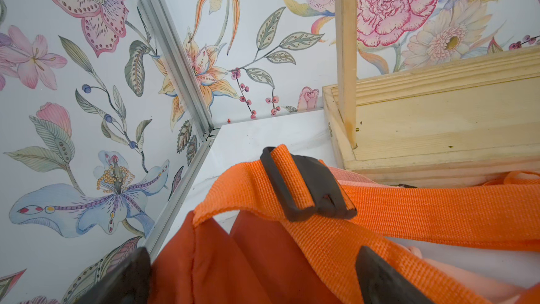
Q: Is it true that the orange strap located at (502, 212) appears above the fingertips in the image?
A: Yes.
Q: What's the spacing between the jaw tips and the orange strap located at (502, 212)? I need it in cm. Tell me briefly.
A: The gap between the jaw tips and the orange strap located at (502, 212) is about 15.8cm.
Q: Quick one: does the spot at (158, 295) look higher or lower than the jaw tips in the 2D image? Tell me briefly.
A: The spot at (158, 295) is lower in the 2D image.
